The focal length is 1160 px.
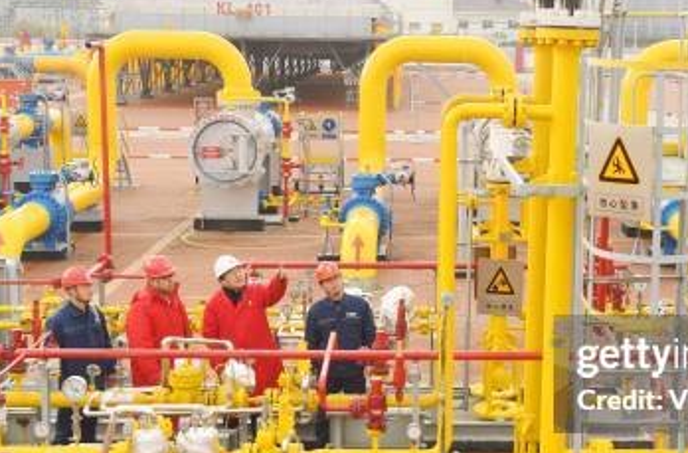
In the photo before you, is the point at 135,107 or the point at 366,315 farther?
the point at 135,107

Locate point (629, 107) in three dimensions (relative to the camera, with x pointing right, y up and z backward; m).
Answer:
(1.64, 0.68, -6.57)

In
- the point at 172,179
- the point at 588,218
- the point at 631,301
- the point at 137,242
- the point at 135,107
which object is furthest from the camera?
the point at 135,107

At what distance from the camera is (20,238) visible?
48.7 feet

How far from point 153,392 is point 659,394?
119 inches

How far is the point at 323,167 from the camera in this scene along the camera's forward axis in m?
23.8

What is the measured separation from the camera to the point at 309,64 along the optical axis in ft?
184

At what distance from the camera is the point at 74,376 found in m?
7.48

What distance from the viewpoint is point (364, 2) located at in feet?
135

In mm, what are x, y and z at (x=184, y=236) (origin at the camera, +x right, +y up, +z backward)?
(-2529, -160, -18868)

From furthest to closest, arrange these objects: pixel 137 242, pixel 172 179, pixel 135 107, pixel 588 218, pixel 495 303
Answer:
pixel 135 107, pixel 172 179, pixel 137 242, pixel 495 303, pixel 588 218

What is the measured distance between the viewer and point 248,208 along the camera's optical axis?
1918 centimetres

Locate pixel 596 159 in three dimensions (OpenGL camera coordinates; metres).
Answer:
(1.30, 0.35, -5.92)

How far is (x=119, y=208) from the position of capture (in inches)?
855

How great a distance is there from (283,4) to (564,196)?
35.9 meters

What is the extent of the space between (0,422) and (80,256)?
10.5 metres

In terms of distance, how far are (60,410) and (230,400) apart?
1.85 metres

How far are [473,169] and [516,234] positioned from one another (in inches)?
103

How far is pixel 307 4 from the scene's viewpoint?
41.1 m

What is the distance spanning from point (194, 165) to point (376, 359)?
40.9 feet

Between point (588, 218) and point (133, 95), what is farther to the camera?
point (133, 95)

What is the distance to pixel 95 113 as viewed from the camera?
18934 millimetres

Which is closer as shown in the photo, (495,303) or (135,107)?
(495,303)
